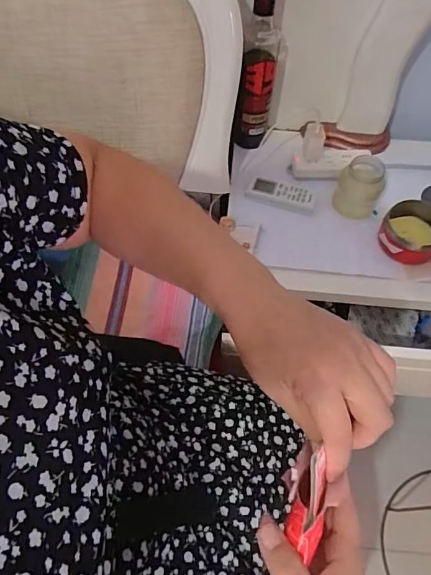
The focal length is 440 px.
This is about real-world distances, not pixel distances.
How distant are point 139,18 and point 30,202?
0.40 meters

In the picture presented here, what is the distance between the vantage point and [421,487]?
993 millimetres

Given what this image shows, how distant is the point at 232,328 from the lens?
0.29 meters

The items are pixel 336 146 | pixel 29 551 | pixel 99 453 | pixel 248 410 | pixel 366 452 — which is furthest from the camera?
pixel 366 452

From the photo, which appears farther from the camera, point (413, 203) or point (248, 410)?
point (413, 203)

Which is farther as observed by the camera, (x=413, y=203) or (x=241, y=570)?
(x=413, y=203)

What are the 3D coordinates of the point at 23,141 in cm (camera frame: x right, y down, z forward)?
(-13.9, -10.6, 31.7)

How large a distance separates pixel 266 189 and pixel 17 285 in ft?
1.75

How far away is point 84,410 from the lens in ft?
1.05

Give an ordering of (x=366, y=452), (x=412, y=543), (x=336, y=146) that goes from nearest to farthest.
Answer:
(x=336, y=146) < (x=412, y=543) < (x=366, y=452)

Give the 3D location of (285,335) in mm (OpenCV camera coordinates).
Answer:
(44, 29, 272)

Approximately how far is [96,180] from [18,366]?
0.16m

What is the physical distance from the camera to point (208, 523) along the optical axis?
1.558 feet

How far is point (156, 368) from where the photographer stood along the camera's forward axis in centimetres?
55.2

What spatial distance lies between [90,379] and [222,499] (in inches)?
10.46

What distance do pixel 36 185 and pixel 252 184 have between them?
0.51 meters

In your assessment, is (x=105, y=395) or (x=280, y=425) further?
(x=280, y=425)

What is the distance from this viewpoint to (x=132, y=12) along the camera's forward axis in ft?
1.89

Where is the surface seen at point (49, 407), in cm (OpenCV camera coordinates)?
(-11.1, 8.0, 29.3)

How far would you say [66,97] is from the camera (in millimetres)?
670

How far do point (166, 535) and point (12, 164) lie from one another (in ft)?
1.17

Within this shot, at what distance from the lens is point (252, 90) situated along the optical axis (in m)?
0.74

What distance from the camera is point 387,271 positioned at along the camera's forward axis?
70.8 centimetres
